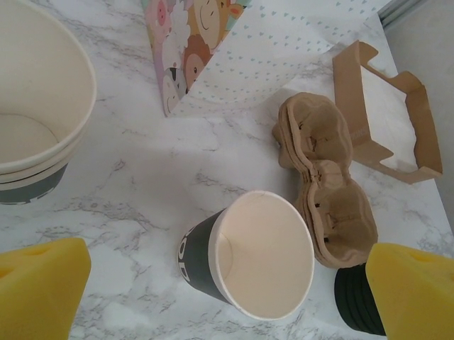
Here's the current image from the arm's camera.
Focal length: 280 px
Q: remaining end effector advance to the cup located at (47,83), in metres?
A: roughly 0.10 m
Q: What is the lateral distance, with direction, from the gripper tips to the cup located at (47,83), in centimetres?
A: left 11 cm
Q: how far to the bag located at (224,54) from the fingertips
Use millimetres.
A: roughly 172 mm
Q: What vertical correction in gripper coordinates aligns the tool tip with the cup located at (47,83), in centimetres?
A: up 4 cm
